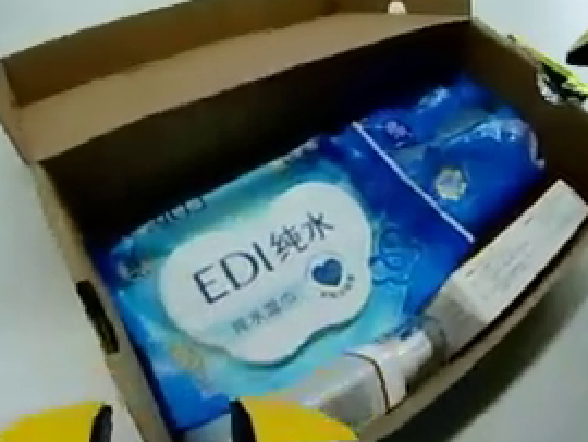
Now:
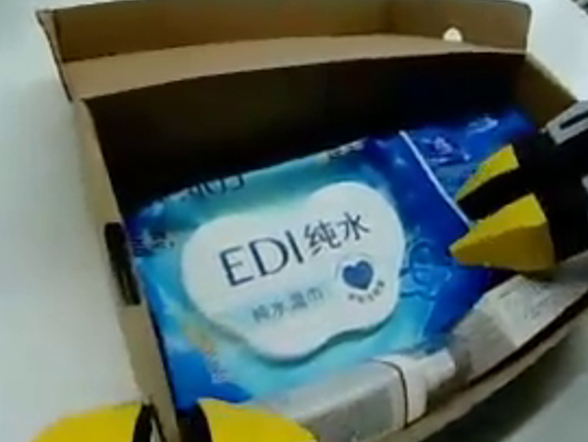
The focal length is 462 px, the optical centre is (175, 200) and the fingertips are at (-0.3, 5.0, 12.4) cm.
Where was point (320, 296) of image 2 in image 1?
[293, 300]
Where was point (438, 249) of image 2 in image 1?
[405, 231]
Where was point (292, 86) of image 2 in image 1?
[241, 100]
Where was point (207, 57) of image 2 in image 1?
[157, 78]
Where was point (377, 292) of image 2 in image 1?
[348, 286]
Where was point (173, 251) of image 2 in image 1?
[150, 279]
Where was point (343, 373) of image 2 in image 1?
[322, 369]
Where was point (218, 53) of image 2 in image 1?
[168, 71]
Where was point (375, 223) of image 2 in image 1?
[338, 218]
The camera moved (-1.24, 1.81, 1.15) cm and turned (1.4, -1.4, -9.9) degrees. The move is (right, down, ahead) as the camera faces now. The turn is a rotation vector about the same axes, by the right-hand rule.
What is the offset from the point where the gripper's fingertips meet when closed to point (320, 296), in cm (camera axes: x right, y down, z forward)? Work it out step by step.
Match in image 1: (293, 300)
Lens distortion: small
With the camera's turn undone = (293, 300) rotated by (-1.4, 1.4, 9.9) degrees = (286, 333)
Disparity in y = 333 − 296 = 37 px
Pixels from centre = 333 − 200 = 133 px
Depth = (focal length × move down − pixels from centre × move ahead) / disparity = (462 × 1.81 − 133 × 1.15) / 37 = (836.22 − 152.95) / 37 = 683.27 / 37 = 18.5 cm
Right of the camera ≈ 6.1 cm
Down from the camera ≈ 4.1 cm
Offset = (right, down, depth) − fingertips = (6.1, 4.1, 18.5) − (-0.3, 5.0, 12.4) = (6.4, -0.9, 6.1) cm
Would the fingertips close on that exact spot? no
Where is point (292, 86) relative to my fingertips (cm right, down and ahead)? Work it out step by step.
Match in image 1: (241, 100)
Lens distortion: too large to triangulate
Depth ≈ 20.2 cm
Right of the camera ≈ 5.4 cm
Down from the camera ≈ -5.2 cm
Offset = (right, down, depth) − fingertips = (5.4, -5.2, 20.2) − (-0.3, 5.0, 12.4) = (5.7, -10.2, 7.8) cm
Would the fingertips close on that exact spot? no
